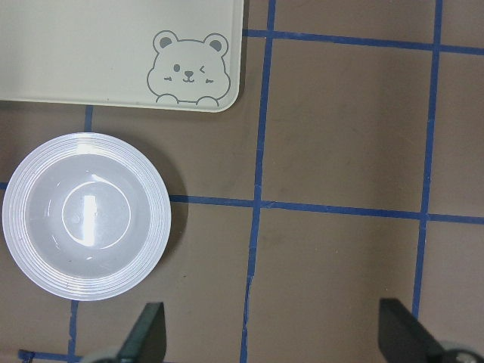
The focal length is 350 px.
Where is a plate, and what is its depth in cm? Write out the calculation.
Pixel: (14, 220)
Opposite edges: (86, 133), (86, 300)
Span in the image = 300 - 133 = 167 px
Real span ~ 22.1 cm
Distance from the camera = focal length * real span / span in the image = 350 * 22.1 / 167 = 46.3 cm
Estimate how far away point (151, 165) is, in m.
0.462
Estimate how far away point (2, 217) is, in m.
0.461
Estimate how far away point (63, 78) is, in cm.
49.0
